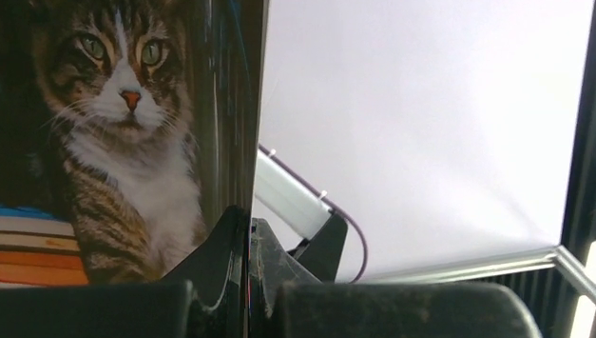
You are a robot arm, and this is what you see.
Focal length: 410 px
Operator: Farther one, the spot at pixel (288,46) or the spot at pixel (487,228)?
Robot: spot at pixel (487,228)
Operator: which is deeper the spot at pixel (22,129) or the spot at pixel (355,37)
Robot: spot at pixel (355,37)
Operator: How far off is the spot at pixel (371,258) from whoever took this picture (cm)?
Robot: 97.1
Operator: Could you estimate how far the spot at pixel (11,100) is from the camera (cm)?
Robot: 15.3
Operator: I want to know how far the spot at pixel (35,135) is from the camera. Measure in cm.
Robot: 16.0
